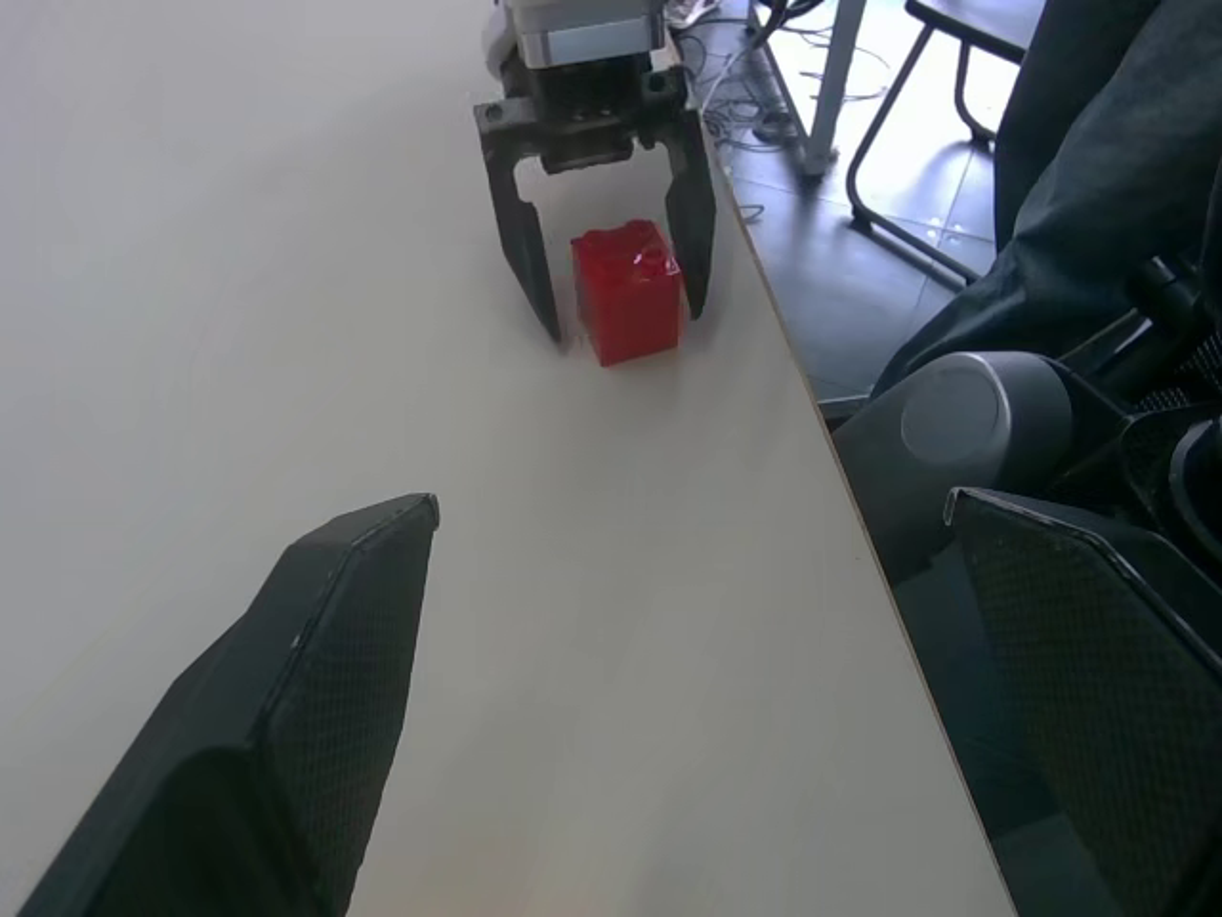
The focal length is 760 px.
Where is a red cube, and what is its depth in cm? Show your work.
Pixel: (631, 281)
Edges: (615, 229), (646, 354)
Size in pixels = sqrt((646 - 615)^2 + (354 - 229)^2) = 129 px
Actual size: about 4.7 cm
Distance = focal length * actual size / size in pixels = 760 * 4.7 / 129 = 27.7 cm
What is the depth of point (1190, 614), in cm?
6.5
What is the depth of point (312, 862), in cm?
6.3
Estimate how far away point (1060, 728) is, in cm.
7.8
